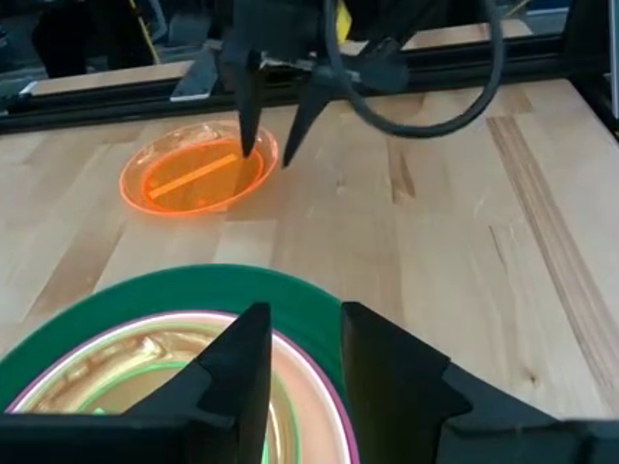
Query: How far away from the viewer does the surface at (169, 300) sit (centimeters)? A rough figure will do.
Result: 29 centimeters
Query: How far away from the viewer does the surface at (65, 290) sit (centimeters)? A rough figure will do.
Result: 36 centimeters
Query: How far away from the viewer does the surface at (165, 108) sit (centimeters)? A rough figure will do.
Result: 56 centimeters
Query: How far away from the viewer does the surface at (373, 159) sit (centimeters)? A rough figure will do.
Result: 45 centimeters
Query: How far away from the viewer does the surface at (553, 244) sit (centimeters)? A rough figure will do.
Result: 34 centimeters
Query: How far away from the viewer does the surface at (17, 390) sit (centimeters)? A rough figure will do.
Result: 25 centimeters
